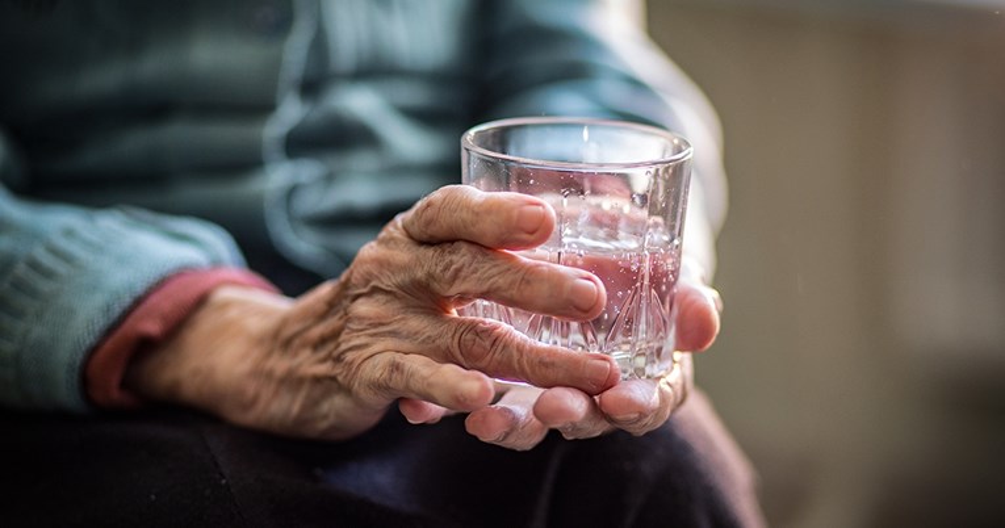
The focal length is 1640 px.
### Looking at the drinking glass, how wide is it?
91mm.

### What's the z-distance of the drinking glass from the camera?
570mm.

